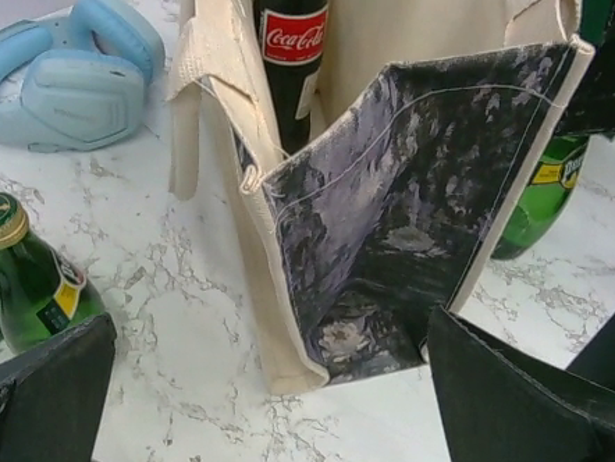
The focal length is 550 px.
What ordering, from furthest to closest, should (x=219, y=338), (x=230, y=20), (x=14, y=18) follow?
(x=14, y=18), (x=219, y=338), (x=230, y=20)

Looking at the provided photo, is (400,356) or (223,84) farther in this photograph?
(400,356)

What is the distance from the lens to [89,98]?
0.497m

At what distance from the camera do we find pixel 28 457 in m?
0.093

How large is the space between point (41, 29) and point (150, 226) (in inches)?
11.55

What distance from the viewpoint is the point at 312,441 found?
15.85 inches

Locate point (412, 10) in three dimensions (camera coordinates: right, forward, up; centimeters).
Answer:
(7.3, 39.2, 15.4)

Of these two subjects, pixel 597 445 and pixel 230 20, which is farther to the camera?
pixel 230 20

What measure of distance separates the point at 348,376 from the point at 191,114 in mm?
260

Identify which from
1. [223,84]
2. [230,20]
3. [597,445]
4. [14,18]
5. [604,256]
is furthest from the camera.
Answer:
[14,18]

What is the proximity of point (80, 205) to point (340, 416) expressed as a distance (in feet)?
1.013

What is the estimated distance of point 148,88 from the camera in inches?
24.33

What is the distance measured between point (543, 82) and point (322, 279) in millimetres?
135

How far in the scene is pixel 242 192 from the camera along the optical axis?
0.185 meters

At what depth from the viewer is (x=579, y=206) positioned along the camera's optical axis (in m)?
0.582

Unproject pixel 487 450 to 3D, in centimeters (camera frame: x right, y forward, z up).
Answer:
(3.6, 10.7, -4.3)

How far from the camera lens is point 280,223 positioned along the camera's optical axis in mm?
215

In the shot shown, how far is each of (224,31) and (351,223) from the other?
0.108 metres

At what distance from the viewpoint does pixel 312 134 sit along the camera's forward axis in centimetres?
55.9

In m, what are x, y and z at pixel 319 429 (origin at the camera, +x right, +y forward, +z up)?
(0.009, 0.409, -0.151)

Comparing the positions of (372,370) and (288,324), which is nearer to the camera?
(288,324)

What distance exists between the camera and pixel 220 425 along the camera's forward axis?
401 millimetres

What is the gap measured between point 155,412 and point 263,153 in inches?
10.59
